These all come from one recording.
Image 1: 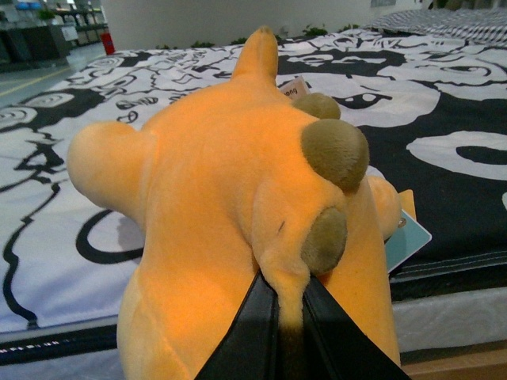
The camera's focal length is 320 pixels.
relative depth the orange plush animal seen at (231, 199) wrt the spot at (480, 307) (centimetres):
-12.9
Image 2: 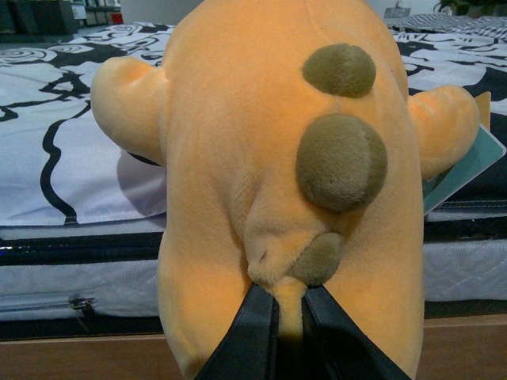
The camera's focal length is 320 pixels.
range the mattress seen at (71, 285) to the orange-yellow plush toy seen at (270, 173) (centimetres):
18.7
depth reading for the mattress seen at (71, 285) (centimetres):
20.6
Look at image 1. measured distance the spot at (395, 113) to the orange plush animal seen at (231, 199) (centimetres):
39.2
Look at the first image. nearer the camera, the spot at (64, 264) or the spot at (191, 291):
spot at (191, 291)
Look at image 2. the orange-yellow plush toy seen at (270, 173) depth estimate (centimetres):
8.3
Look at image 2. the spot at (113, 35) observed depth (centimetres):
94.3
